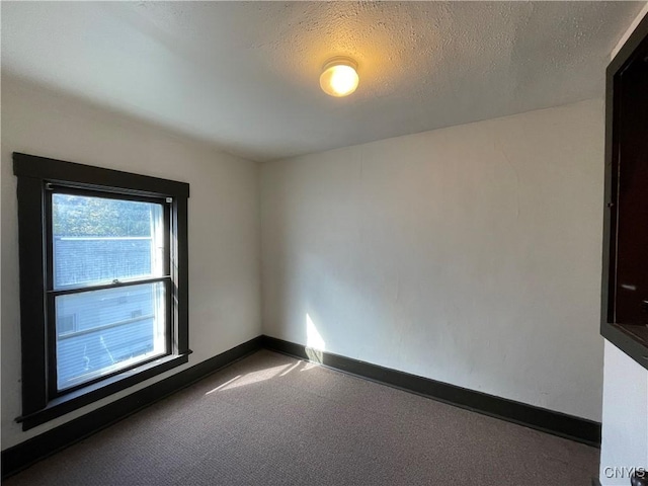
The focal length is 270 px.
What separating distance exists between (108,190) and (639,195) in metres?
3.21

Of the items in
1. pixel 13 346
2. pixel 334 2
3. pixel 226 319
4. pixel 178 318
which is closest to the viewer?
pixel 334 2

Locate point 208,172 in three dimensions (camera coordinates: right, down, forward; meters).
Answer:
(-1.19, -0.72, 2.77)

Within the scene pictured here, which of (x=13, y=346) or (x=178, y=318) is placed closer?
(x=13, y=346)

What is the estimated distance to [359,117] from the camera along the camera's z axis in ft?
6.84

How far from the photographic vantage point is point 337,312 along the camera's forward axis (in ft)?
9.37

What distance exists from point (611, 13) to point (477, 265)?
155 cm

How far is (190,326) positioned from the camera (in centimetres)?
262

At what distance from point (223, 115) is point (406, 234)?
5.90 ft

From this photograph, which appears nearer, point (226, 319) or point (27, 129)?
point (27, 129)

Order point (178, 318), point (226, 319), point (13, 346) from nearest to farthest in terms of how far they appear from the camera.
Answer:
1. point (13, 346)
2. point (178, 318)
3. point (226, 319)

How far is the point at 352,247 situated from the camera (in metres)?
2.75

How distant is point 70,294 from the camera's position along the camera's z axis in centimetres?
188

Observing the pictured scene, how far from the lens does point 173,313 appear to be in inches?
99.4

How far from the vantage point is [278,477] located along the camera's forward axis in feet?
5.22

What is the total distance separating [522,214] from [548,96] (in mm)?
776

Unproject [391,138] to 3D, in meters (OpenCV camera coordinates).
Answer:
(0.63, -0.97, 2.51)

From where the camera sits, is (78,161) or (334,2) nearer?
(334,2)

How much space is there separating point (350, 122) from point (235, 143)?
1185mm

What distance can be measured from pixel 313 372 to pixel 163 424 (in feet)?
4.46

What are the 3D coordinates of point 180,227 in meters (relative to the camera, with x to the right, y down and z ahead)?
(-1.33, -0.15, 2.50)

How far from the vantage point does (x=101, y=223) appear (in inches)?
81.4

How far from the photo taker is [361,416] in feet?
6.98
